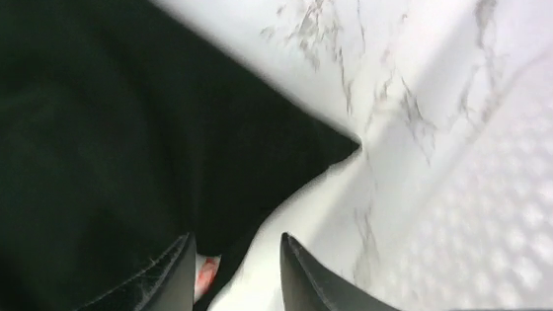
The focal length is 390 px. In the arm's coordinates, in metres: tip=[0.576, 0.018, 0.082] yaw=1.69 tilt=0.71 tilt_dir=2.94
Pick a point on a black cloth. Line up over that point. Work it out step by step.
Black cloth: at (96, 134)
Spot straight below the gripper: (215, 217)
Offset right in the image: about -0.052 m
Offset up in the image: about 0.042 m
Image right, in the arm's axes = (cos(yaw), sin(yaw)) = (cos(1.69), sin(1.69)) = (-0.119, 0.993)
Image up, in the arm's axes = (-sin(yaw), cos(yaw)) = (-0.993, -0.119)
Move = offset right * image right + offset up * image up = -0.052 * (-0.119, 0.993) + 0.042 * (-0.993, -0.119) = (-0.036, -0.057) m
Target = tip + move = (0.576, 0.018) + (-0.036, -0.057) = (0.540, -0.039) m
Length of the move = sqrt((-0.036)^2 + (-0.057)^2) = 0.067 m
Lined up before moving (within 0.02 m)? 0.067 >= 0.02, so no
